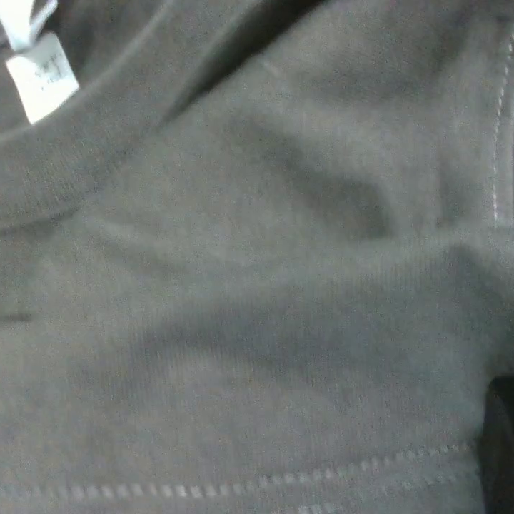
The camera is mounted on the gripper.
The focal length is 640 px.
> To bring the fabric at (360,202) to the middle of the view, should the viewport pan left or right?
right
> Is the right half of the image free of the part of the fabric at (360,202)?
no
